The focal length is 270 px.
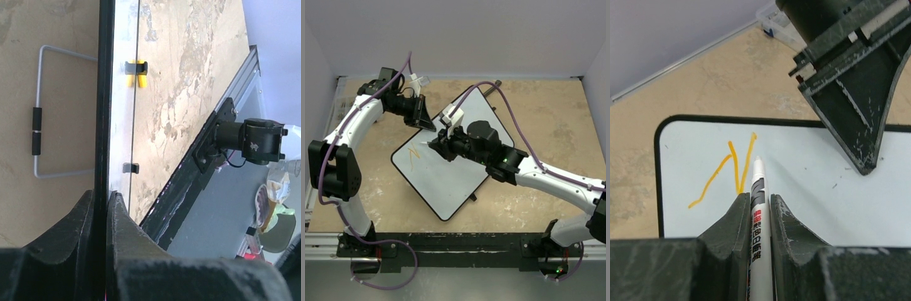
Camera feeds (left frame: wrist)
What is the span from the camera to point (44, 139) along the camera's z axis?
0.31 metres

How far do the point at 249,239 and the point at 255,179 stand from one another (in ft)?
0.71

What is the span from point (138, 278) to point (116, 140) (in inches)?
3.62

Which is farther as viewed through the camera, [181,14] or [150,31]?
[181,14]

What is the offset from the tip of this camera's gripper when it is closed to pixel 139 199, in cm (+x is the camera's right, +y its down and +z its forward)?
(0.6, 6.0, 33.1)

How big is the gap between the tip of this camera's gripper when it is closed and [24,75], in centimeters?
20.6

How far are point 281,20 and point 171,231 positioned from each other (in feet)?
1.88

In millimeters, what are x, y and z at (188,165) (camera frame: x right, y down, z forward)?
(80, 31, 586)

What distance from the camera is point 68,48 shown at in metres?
0.32

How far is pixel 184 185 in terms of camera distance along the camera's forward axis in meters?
0.58

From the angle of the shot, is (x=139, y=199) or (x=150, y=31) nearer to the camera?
(x=150, y=31)

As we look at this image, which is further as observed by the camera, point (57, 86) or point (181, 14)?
point (181, 14)

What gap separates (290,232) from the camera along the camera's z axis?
61.86 inches

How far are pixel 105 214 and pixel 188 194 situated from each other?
1.654 ft

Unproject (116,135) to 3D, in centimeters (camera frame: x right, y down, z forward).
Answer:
(-1.6, -0.7, 12.0)

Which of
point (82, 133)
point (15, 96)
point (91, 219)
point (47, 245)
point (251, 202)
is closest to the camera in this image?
point (47, 245)

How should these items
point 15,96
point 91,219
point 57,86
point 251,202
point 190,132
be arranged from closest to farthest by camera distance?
1. point 91,219
2. point 15,96
3. point 57,86
4. point 190,132
5. point 251,202

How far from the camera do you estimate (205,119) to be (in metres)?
0.63

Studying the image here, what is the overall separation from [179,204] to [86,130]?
29.4 cm

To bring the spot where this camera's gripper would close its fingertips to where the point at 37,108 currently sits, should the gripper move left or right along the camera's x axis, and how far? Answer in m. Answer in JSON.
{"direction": "left", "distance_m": 0.104}

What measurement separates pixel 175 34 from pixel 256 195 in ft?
2.22

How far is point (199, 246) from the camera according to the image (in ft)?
2.26

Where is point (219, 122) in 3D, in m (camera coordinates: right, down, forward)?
(0.157, -0.064, 0.645)

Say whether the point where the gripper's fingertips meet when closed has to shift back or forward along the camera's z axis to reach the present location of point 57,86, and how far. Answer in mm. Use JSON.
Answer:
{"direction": "forward", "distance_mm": 169}

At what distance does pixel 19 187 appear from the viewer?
29.5 cm

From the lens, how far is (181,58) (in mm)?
515

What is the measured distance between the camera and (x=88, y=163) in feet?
1.22
